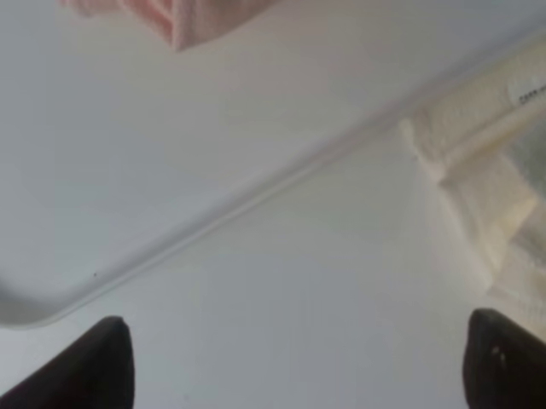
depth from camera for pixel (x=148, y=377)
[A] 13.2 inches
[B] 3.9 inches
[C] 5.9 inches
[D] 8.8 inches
D
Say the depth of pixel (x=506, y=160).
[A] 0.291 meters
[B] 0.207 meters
B
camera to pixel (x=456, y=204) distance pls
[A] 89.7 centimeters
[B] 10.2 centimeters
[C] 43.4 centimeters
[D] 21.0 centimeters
D
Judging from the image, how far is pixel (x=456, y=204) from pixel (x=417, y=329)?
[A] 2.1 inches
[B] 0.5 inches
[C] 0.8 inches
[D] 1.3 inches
A
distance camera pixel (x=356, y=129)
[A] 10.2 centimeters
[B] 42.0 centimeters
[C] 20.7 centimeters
C
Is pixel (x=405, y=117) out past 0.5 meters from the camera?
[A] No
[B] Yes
A
